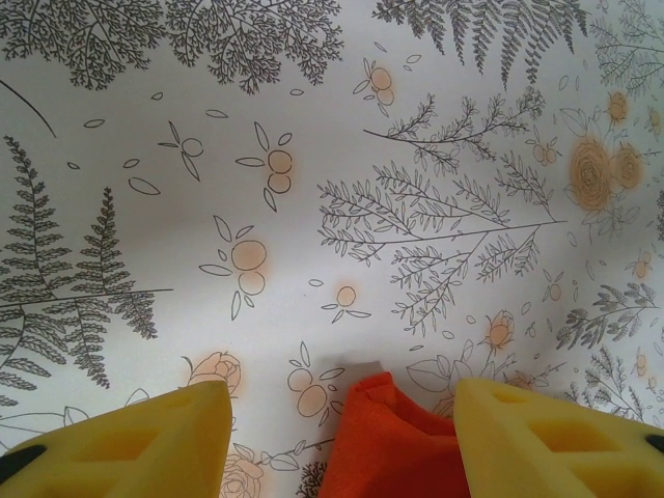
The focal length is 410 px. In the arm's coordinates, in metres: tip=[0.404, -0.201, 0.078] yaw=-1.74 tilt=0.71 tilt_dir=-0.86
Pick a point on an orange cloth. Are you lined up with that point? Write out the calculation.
Orange cloth: pixel (395, 450)
Where the gripper would land, going straight down: (263, 356)
Offset right in the image ≈ 0.040 m
Offset up in the image ≈ -0.034 m
Image right, in the arm's axes = (cos(yaw), sin(yaw)) = (cos(-1.74), sin(-1.74)) = (-0.168, -0.986)
Image up, in the arm's axes = (-sin(yaw), cos(yaw)) = (0.986, -0.168)
Move = offset right × image right + offset up × image up = 0.040 × (-0.168, -0.986) + (-0.034) × (0.986, -0.168) = (-0.040, -0.034) m
New position = tip + move = (0.404, -0.201) + (-0.040, -0.034) = (0.364, -0.235) m
Distance to move = √((-0.040)² + (-0.034)²) = 0.052 m
Lined up (within 0.02 m)? 0.052 ≥ 0.02, so no
